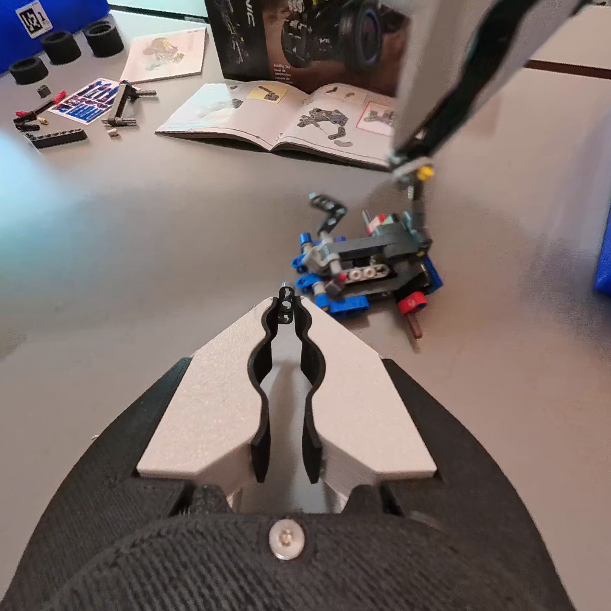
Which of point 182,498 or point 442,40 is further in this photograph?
point 442,40

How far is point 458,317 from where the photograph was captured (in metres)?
0.19

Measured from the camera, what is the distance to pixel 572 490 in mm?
139

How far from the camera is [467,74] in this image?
0.13 metres

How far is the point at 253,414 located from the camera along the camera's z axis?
73 millimetres

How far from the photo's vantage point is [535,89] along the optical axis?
32.6cm

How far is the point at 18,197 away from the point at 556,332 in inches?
17.20

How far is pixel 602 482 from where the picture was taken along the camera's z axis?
0.14 meters

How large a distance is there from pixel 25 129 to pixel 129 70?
15.0 centimetres

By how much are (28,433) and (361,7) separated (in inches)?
15.54

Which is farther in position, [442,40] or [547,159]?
[547,159]

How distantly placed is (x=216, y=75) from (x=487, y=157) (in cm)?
32.3

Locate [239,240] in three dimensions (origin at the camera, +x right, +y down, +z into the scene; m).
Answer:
(-0.052, -0.047, 0.234)

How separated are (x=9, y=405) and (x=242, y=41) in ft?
1.26

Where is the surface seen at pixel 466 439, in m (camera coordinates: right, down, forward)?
(0.037, 0.032, 0.070)

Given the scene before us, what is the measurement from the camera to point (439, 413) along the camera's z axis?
0.08 meters

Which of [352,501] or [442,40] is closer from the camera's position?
[352,501]

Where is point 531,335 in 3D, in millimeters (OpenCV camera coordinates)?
(127, 19, 182)

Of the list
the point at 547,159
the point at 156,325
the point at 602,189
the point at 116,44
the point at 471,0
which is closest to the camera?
the point at 471,0

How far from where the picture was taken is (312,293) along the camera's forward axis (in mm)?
194

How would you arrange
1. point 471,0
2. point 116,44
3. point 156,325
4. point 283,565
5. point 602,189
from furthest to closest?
point 116,44 → point 602,189 → point 156,325 → point 471,0 → point 283,565

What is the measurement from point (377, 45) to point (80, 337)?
13.45 inches

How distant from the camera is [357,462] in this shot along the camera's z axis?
0.06 meters
